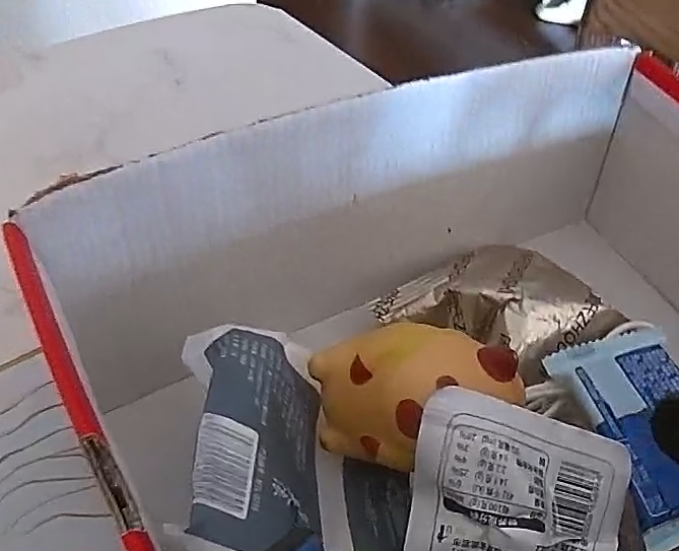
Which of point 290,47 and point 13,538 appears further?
point 290,47

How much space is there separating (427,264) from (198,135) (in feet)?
0.576

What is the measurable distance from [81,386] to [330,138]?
134 millimetres

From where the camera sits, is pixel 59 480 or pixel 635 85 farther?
pixel 635 85

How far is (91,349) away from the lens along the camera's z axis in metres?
0.277

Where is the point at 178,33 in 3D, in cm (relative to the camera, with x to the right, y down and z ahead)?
(-12.5, -17.9, 54.1)

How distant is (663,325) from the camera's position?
0.345 metres

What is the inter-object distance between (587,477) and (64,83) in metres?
0.432

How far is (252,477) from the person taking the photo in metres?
0.214

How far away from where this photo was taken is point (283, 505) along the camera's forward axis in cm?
21.5

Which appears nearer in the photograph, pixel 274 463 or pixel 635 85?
pixel 274 463

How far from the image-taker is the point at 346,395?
246 millimetres

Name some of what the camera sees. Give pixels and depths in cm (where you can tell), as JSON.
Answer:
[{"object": "brown wrapper", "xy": [500, 291], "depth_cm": 29.4}, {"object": "blue packet", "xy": [664, 482]}, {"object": "yellow spotted toy", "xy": [409, 394], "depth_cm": 22.7}, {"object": "grey-blue bag", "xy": [247, 435], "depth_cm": 22.4}]

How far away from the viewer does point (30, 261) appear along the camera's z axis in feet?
0.733

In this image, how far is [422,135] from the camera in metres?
0.301

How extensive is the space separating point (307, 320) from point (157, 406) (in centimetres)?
7.6

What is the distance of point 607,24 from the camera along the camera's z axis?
0.659 metres

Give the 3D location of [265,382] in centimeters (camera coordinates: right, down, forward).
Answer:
(-2.5, 3.4, 24.8)
